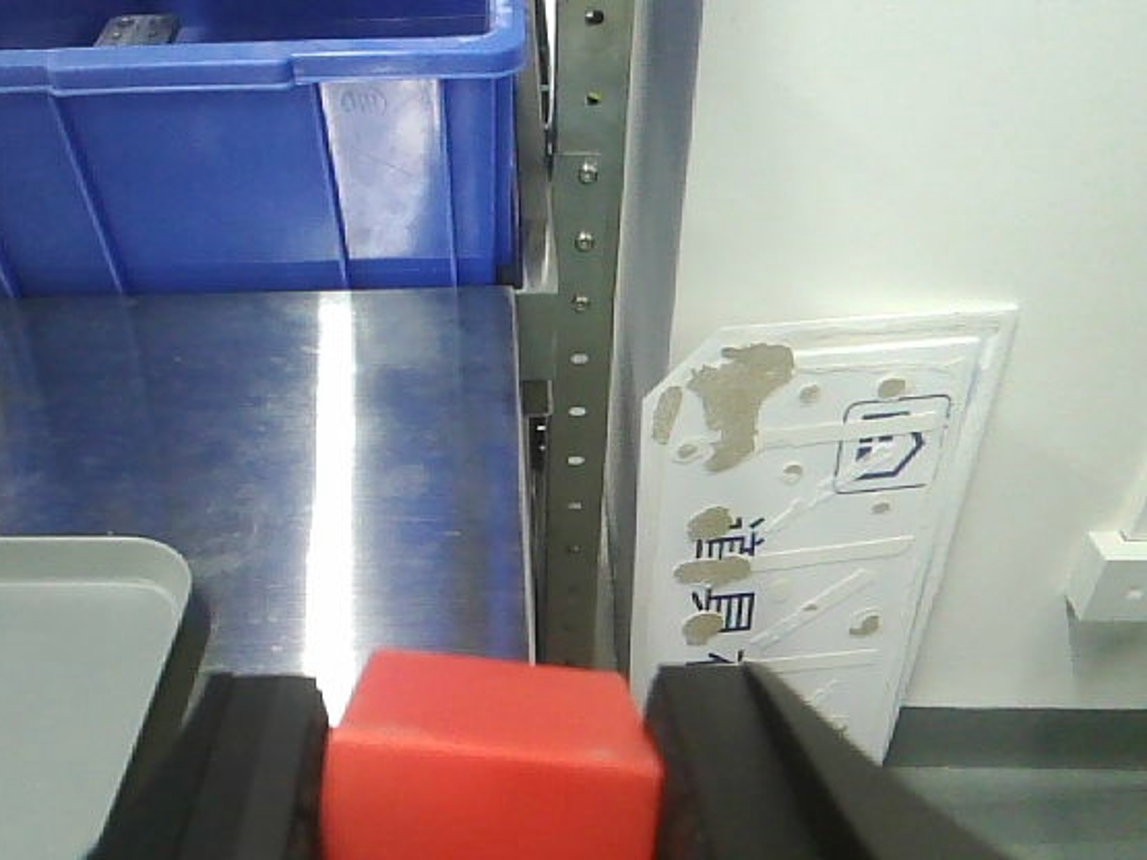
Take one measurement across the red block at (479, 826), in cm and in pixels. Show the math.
True span ≈ 3.2 cm
Endpoints: (321, 818), (656, 835)
Span in the image = sqrt((656 - 321)^2 + (835 - 818)^2) = 335 px
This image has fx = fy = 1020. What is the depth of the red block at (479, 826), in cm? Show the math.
Depth = focal length * true span / span in the image = 1020 * 3.2 / 335 = 9.7 cm
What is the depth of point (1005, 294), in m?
0.86
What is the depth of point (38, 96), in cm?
53.5
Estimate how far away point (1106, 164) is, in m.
0.79
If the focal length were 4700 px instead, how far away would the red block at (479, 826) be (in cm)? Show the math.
Depth = focal length * true span / span in the image = 4700 * 3.2 / 335 = 44.9 cm
